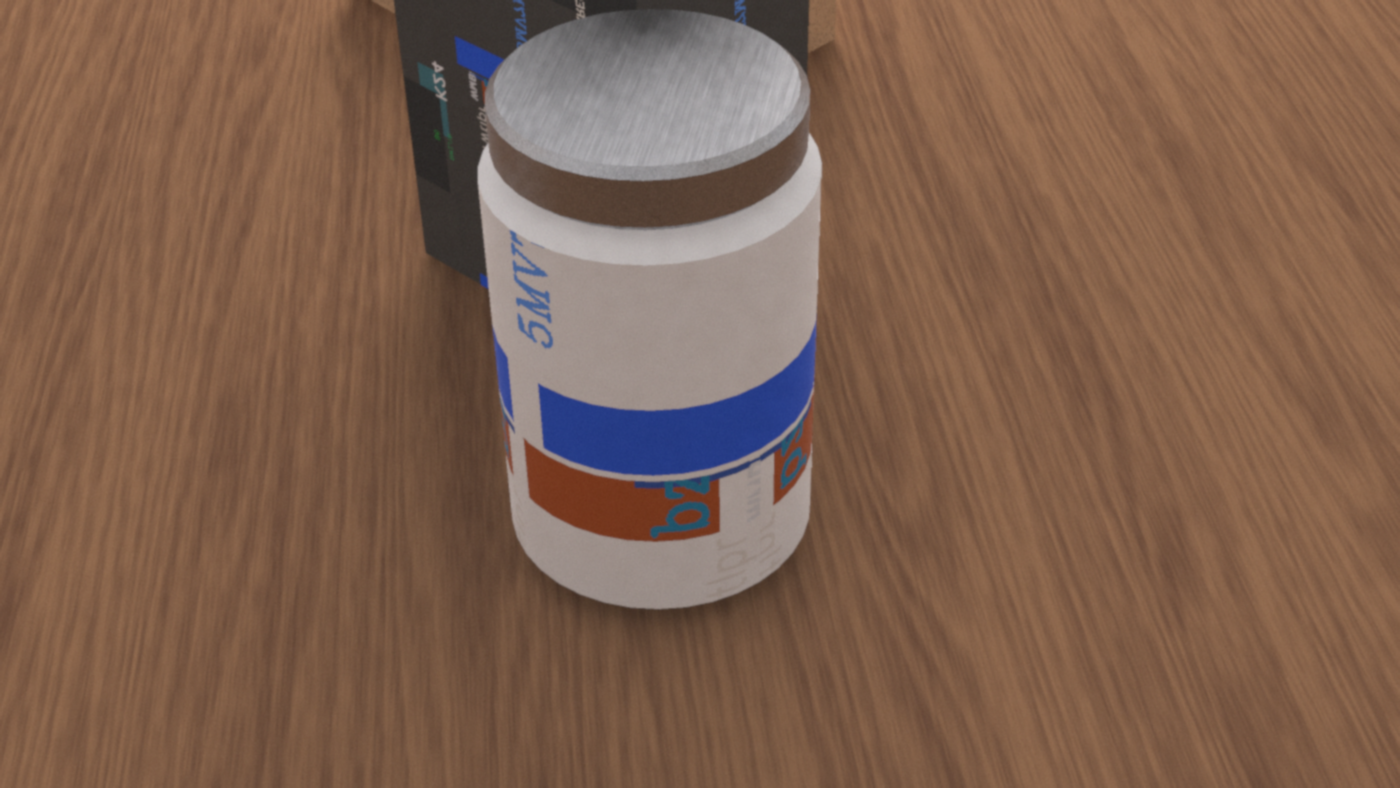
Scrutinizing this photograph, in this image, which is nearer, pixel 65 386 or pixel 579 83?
pixel 579 83

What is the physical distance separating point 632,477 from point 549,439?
0.02 m

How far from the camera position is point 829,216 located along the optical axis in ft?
1.88

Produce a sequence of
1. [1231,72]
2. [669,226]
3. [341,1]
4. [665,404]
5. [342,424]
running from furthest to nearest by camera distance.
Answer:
[341,1]
[1231,72]
[342,424]
[665,404]
[669,226]

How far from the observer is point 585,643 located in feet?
1.44

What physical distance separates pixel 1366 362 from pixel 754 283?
212 mm

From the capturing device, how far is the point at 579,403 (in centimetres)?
40.3

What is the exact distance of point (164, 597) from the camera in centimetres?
45.1

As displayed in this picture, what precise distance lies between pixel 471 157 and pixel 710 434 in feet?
0.48

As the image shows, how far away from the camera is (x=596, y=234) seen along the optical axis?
37.8cm

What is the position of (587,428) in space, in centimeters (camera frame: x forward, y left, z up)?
(40.7, 2.4, -0.7)

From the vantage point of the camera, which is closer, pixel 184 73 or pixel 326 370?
pixel 326 370

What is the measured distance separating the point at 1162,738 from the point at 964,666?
0.152 feet

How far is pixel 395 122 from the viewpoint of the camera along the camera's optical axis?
61.6 cm

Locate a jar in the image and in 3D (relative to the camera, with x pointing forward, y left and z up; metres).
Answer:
(653, 301), at (0.382, 0.009, 0.019)

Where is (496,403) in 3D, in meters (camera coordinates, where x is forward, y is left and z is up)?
(0.506, 0.054, -0.003)

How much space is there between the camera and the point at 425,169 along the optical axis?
0.54m

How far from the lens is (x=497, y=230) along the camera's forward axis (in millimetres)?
392
